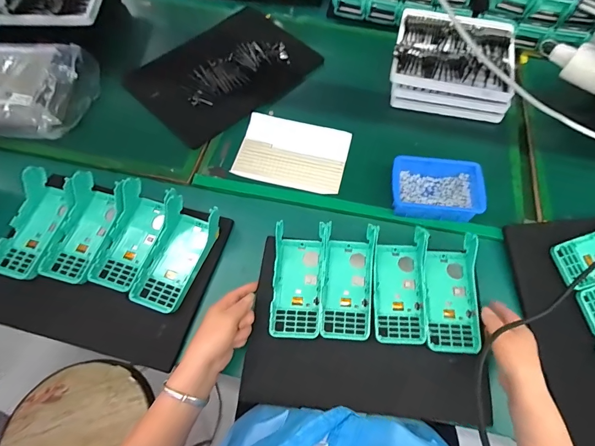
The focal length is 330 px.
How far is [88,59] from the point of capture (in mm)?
689

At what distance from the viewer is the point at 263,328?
49.3 cm

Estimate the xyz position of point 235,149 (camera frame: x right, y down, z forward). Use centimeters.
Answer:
(-11.3, -13.8, 64.1)

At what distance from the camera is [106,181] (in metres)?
0.648

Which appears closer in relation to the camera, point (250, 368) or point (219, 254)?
point (250, 368)

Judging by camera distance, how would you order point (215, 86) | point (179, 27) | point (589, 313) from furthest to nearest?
point (179, 27) > point (215, 86) > point (589, 313)

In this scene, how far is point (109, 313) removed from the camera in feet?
2.052

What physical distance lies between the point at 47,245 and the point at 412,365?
1.992 feet

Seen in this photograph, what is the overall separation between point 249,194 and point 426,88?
15.57 inches

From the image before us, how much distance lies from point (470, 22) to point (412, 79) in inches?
7.48

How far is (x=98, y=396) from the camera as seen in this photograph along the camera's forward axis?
735mm

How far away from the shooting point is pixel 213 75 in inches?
27.49

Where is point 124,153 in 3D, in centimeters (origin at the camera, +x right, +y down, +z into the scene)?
(-43.0, -17.4, 89.1)

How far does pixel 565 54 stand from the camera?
23.31 inches

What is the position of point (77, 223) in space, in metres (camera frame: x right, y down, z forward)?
(-0.365, 0.001, 0.604)

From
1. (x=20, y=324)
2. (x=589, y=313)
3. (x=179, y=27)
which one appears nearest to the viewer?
(x=589, y=313)

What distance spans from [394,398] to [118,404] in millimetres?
577

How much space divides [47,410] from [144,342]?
31.3cm

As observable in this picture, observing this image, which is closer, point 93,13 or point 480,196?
point 480,196

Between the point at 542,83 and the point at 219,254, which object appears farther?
the point at 542,83

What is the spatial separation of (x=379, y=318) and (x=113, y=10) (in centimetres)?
85.0

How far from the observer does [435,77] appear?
0.608 m

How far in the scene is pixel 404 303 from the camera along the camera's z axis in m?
0.498
